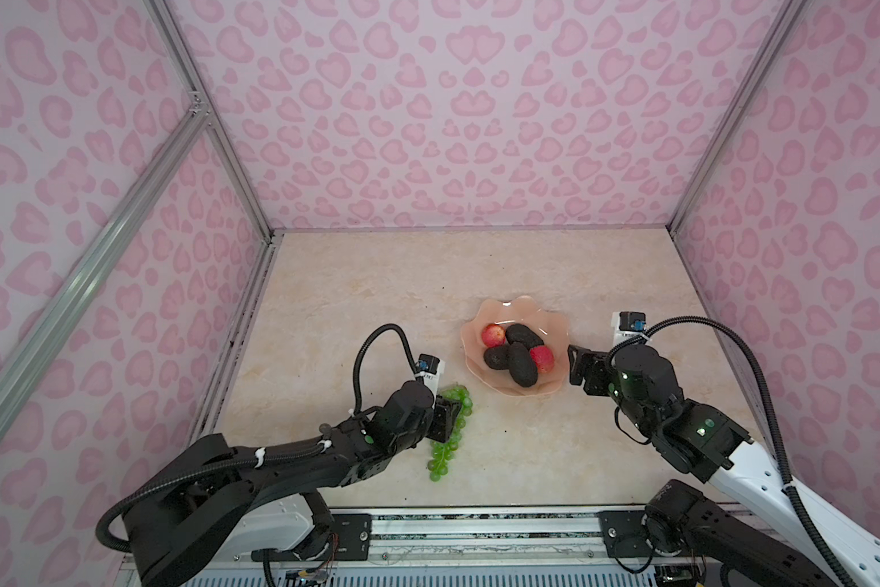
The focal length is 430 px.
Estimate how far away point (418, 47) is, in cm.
89.4
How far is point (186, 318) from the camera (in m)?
0.928
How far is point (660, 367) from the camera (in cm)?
55.2
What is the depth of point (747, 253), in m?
0.994
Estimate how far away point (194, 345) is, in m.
0.951
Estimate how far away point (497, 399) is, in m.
0.902
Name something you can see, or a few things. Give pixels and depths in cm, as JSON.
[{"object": "red apple near grapes", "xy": [493, 334], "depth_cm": 94.6}, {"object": "dark avocado", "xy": [496, 357], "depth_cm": 91.6}, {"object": "red apple", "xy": [544, 359], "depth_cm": 90.0}, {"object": "dark avocado", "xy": [521, 365], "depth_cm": 87.8}, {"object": "aluminium base rail", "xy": [579, 536], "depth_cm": 75.8}, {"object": "pink scalloped fruit bowl", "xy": [553, 328], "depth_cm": 100.6}]
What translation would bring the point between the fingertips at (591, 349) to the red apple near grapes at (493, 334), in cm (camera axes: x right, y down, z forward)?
-16.3, -0.1, 16.2
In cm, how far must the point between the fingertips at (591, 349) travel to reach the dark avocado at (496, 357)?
21.1
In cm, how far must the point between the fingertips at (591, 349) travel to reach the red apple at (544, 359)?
13.8
